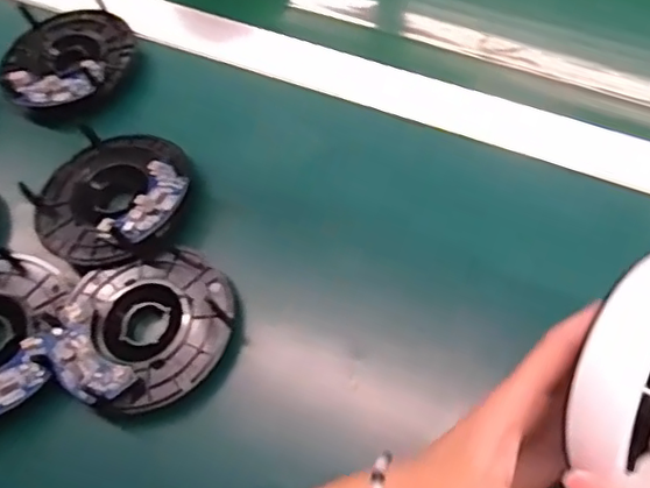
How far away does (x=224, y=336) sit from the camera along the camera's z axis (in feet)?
1.341

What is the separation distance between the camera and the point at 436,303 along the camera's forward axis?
561mm

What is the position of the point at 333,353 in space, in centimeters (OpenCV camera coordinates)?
(1.2, 8.8, 54.4)

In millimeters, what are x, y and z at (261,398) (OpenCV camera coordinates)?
(-43, 116, 518)

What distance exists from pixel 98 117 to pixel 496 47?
0.304 metres

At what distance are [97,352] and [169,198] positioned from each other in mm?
102

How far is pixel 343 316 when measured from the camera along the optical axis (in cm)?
55.2

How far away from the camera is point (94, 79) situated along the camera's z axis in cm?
50.5

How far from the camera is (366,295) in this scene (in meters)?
0.557

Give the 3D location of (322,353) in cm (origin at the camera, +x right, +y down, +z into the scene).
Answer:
(0.2, 8.7, 54.3)

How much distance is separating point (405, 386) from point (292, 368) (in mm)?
94

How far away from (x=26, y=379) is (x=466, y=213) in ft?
1.112

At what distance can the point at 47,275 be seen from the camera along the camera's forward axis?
44.9 cm

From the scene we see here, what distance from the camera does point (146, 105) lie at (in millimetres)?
511

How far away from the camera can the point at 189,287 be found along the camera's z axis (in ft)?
1.387

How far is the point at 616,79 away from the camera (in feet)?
1.493
